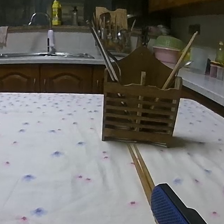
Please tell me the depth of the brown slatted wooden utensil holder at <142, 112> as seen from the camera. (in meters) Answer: 0.404
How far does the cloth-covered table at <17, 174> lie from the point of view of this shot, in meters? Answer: 0.279
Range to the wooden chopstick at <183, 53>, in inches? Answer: 16.1
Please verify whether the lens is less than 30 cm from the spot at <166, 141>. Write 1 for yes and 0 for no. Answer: 0
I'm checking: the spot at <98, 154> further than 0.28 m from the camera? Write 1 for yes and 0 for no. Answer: 1
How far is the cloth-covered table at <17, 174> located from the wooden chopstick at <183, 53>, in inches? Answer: 14.5
